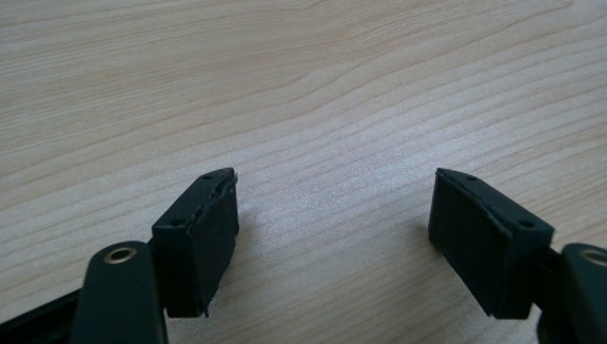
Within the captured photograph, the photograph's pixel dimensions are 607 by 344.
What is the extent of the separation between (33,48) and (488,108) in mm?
217

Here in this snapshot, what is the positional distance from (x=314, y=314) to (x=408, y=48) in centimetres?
12.8

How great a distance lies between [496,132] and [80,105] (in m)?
0.18

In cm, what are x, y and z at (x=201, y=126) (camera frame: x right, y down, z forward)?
(-4.3, -1.9, 12.9)

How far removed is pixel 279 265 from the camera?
10.1cm

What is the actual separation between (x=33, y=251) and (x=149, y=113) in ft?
0.21

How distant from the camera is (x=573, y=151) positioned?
4.80 inches

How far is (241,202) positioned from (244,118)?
0.04 m

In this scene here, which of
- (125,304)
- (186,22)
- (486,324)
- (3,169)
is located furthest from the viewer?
(186,22)

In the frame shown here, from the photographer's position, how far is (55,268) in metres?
0.10

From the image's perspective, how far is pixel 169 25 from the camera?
0.16 metres

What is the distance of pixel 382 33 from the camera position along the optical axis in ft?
0.51

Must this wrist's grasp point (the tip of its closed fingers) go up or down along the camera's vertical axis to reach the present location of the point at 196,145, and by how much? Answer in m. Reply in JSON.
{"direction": "up", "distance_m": 0.018}

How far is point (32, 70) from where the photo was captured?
0.14m

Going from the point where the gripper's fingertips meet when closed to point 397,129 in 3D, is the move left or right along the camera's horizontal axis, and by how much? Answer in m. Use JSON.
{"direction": "right", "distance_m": 0.029}

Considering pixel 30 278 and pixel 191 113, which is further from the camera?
pixel 191 113

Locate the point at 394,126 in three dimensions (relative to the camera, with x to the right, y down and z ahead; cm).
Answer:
(3.7, -1.9, 12.8)

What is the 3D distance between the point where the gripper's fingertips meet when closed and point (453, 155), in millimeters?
51

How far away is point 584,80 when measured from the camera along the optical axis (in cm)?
14.0

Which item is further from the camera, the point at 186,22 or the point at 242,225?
the point at 186,22

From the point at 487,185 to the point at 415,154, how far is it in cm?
4.4

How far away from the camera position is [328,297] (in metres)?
0.10

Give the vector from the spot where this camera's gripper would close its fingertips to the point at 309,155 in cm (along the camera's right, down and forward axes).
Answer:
(-0.7, -1.4, 0.8)

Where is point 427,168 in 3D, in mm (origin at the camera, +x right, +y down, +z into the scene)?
(47, -1, 118)

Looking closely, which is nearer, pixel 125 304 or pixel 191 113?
pixel 125 304

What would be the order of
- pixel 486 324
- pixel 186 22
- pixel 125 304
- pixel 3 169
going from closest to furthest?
pixel 125 304
pixel 486 324
pixel 3 169
pixel 186 22

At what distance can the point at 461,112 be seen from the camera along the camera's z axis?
132mm
